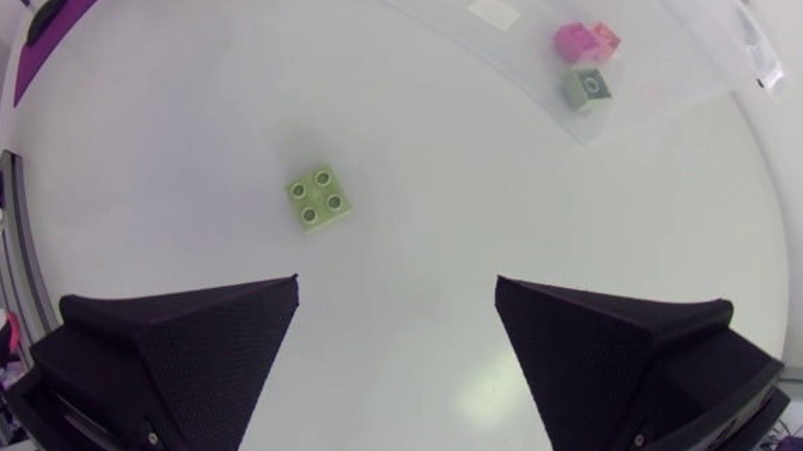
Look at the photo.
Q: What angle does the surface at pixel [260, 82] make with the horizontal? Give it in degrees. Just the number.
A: 0
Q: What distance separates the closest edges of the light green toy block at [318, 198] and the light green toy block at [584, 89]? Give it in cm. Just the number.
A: 18.6
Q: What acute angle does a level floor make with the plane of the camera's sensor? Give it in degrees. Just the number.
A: 9
